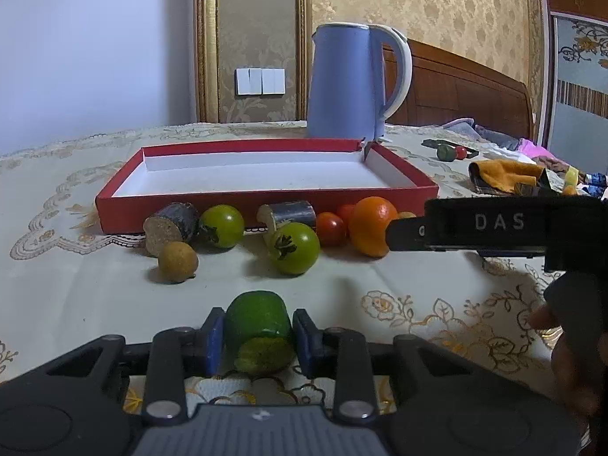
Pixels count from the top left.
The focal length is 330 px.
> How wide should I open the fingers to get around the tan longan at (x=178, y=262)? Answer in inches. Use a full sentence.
Measured across, the tan longan at (x=178, y=262) comes to 1.0 in.
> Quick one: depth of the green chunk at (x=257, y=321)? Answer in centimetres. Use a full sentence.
From the lens, the green chunk at (x=257, y=321) is about 12.8 cm away.
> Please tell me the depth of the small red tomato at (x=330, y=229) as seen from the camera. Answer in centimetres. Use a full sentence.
Seen from the camera, the small red tomato at (x=330, y=229) lies at a depth of 23.9 cm.
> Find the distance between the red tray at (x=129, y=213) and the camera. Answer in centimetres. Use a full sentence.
Relative to the camera, the red tray at (x=129, y=213) sits at a depth of 25.6 cm.
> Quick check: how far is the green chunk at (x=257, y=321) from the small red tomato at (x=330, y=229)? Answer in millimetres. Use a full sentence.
The distance from the green chunk at (x=257, y=321) to the small red tomato at (x=330, y=229) is 129 mm.
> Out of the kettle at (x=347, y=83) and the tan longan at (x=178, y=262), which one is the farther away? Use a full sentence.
Between the kettle at (x=347, y=83) and the tan longan at (x=178, y=262), the greater distance from the camera belongs to the kettle.
